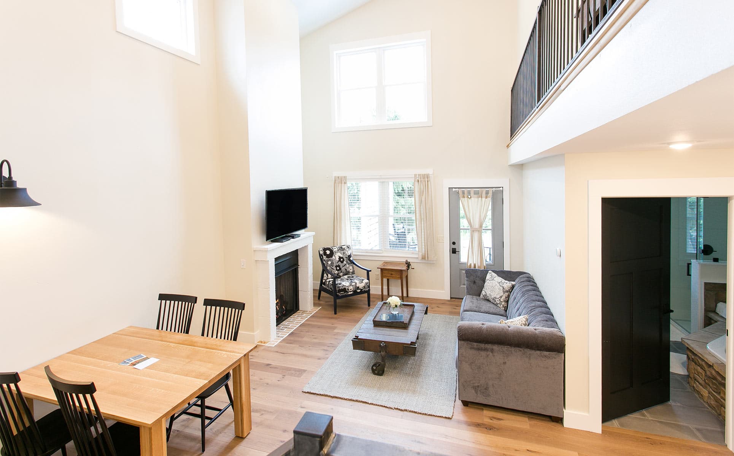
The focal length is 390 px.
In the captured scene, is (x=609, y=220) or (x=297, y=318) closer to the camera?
(x=609, y=220)

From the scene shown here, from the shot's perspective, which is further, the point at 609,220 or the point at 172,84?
the point at 172,84

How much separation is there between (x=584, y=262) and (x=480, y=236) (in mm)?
3502

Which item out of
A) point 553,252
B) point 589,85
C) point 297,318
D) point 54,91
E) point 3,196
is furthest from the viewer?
point 297,318

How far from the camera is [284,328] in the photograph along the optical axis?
18.7 ft

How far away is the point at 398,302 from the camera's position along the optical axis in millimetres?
5078

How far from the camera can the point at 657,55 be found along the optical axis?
1.13 meters

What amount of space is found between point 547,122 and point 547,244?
162 cm

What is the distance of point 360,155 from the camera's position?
23.8 ft

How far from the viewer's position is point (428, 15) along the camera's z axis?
6.71m

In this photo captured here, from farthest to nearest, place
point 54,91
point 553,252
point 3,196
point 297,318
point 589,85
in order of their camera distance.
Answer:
point 297,318 > point 553,252 > point 54,91 > point 3,196 > point 589,85

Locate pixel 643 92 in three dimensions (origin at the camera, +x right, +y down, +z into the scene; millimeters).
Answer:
(895, -439, 1259)

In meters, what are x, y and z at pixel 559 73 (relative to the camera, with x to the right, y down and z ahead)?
(1.27, -1.02, 2.57)

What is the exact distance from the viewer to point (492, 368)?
3512mm

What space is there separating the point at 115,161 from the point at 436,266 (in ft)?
16.9

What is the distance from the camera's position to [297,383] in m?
4.13

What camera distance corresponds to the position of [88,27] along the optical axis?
3332 millimetres

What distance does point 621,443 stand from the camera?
3127 mm

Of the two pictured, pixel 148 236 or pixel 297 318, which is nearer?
pixel 148 236

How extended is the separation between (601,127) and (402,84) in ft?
18.6

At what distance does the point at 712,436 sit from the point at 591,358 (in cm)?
115

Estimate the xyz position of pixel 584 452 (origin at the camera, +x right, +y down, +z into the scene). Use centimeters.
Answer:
(169, 175, 303)

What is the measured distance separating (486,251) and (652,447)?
156 inches
